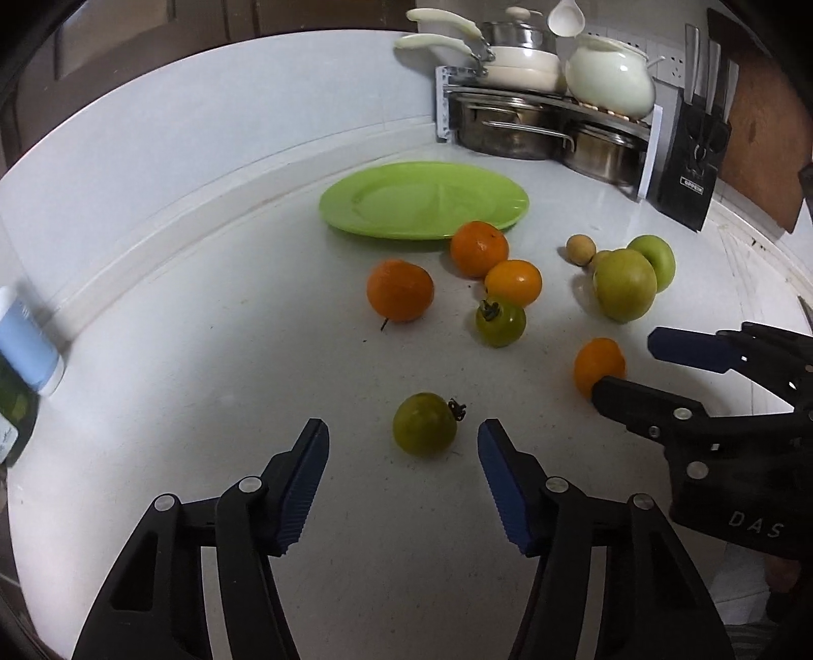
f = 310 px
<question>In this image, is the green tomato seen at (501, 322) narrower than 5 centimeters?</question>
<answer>yes</answer>
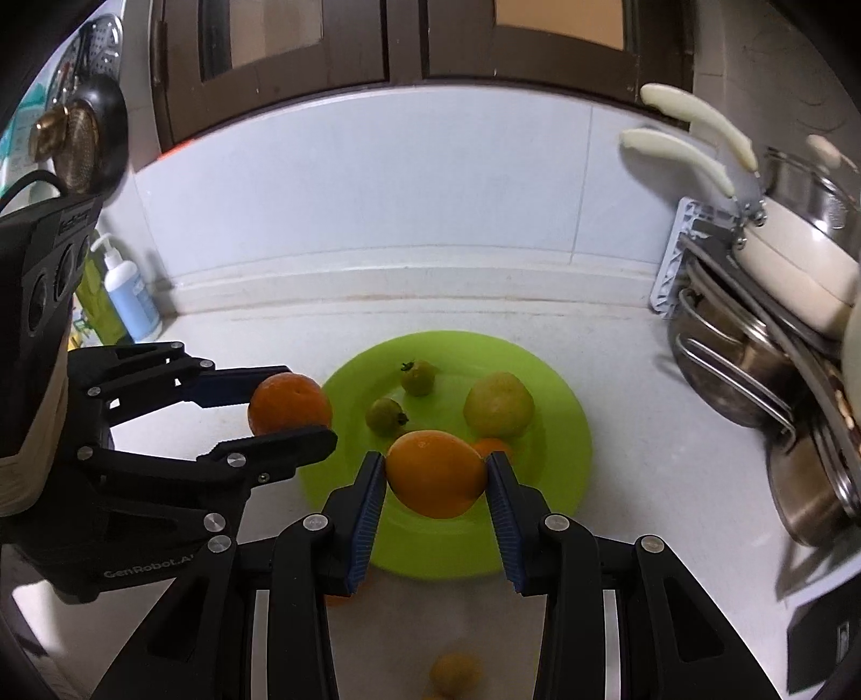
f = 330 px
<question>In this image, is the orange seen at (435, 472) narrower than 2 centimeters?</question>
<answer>no</answer>
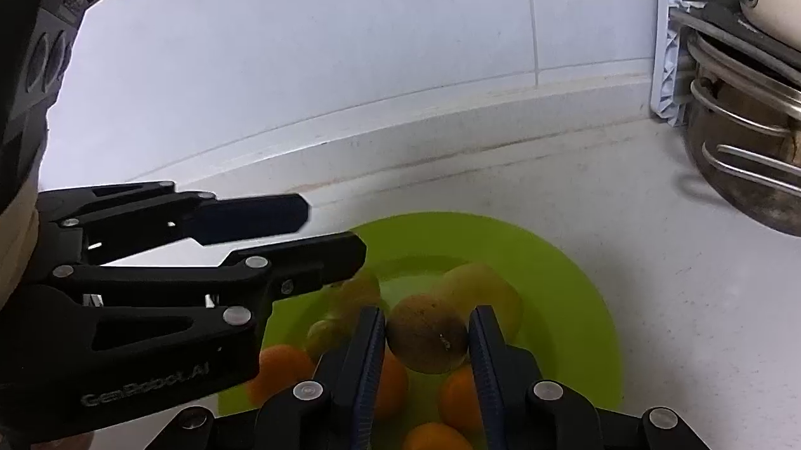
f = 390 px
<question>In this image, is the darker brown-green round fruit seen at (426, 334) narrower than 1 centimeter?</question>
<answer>no</answer>
